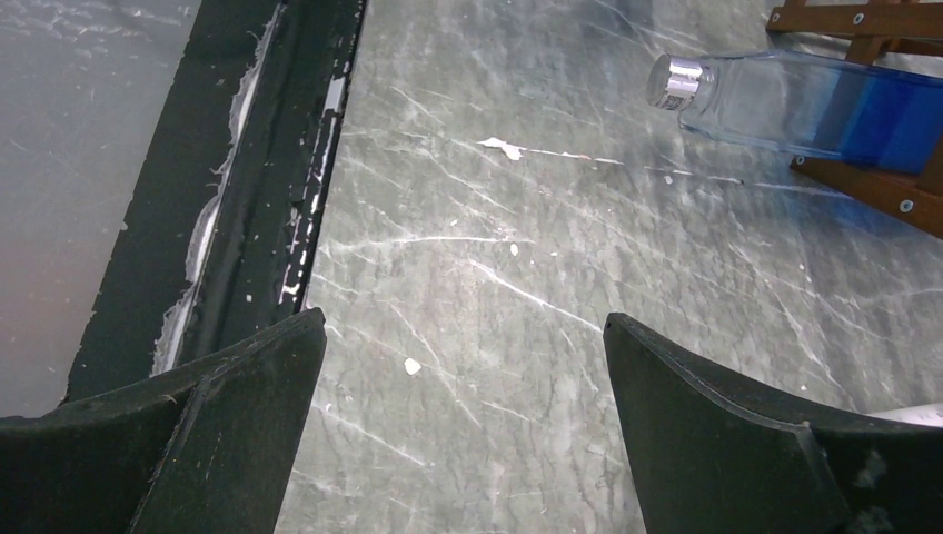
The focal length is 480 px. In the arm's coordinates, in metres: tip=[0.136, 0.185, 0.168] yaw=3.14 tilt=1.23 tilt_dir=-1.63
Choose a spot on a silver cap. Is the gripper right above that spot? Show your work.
Silver cap: pixel (673, 78)
Going straight down, the gripper lands at: (434, 385)
Gap right in the picture ~ 0.143 m
Gap up in the picture ~ 0.185 m
Picture right, in the arm's axes = (cos(yaw), sin(yaw)) = (cos(3.14), sin(3.14)) = (-1.000, 0.002)
Picture up, in the arm's axes = (-sin(yaw), cos(yaw)) = (-0.002, -1.000)
Move = gap right * picture right + gap up * picture up = 0.143 * (-1.000, 0.002) + 0.185 * (-0.002, -1.000) = (-0.143, -0.185) m
New position = tip + move = (0.136, 0.185) + (-0.143, -0.185) = (-0.007, 0.000) m
Length of the move = sqrt((-0.143)**2 + (-0.185)**2) = 0.234 m
Lined up (within 0.02 m)? 0.234 >= 0.02, so no
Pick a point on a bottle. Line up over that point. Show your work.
Bottle: pixel (803, 105)
Going straight down, the gripper lands at: (434, 385)
Gap right in the picture ~ 0.232 m
Gap up in the picture ~ 0.174 m
Picture right, in the arm's axes = (cos(yaw), sin(yaw)) = (cos(3.14), sin(3.14)) = (-1.000, 0.002)
Picture up, in the arm's axes = (-sin(yaw), cos(yaw)) = (-0.002, -1.000)
Move = gap right * picture right + gap up * picture up = 0.232 * (-1.000, 0.002) + 0.174 * (-0.002, -1.000) = (-0.232, -0.174) m
New position = tip + move = (0.136, 0.185) + (-0.232, -0.174) = (-0.096, 0.011) m
Length of the move = sqrt((-0.232)**2 + (-0.174)**2) = 0.290 m
Already lined up (within 0.02 m)? 0.290 >= 0.02, so no
